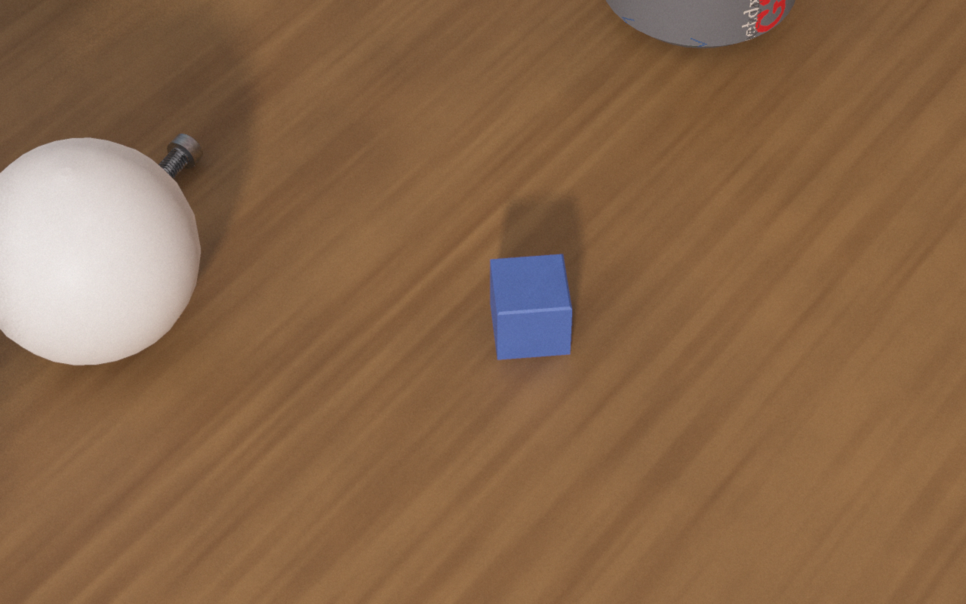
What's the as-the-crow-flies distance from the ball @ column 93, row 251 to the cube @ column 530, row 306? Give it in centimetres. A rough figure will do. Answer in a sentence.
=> It's about 11 centimeters.
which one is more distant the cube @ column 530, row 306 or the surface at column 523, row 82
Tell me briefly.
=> The surface at column 523, row 82, I'd say.
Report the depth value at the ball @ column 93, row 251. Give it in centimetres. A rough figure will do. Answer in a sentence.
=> I'd say 44 centimeters.
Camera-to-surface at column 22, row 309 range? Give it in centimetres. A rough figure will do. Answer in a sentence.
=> It's roughly 44 centimeters from the lens.
